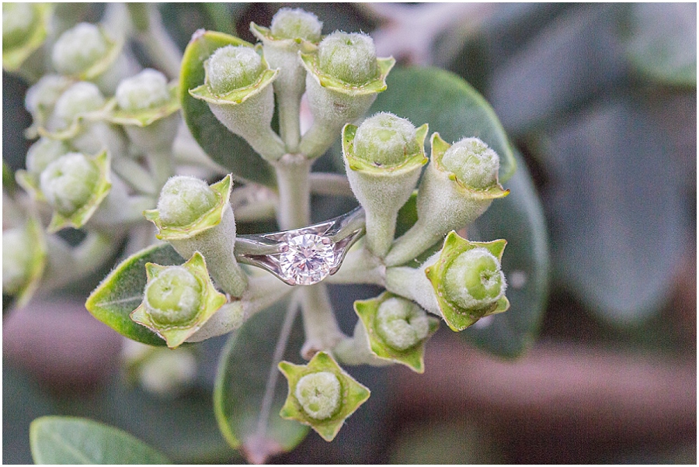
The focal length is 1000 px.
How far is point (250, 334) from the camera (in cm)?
15.1
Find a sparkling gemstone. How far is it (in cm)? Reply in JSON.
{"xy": [307, 258], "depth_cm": 11.3}
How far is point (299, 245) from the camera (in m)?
0.114
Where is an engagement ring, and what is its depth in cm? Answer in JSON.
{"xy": [302, 249], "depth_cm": 11.4}
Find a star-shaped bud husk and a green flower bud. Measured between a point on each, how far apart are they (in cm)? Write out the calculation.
Star-shaped bud husk: at (439, 281), depth ≈ 10.8 cm
Green flower bud: at (383, 171), depth ≈ 10.8 cm
Gap in the image plane ≈ 1.3 cm
Depth gap = 10.8 - 10.8 = 0.0 cm
Total distance = √(gap in the image plane² + depth gap²) = √(1.3² + 0.0²) = 1.3 cm
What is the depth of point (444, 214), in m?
0.114
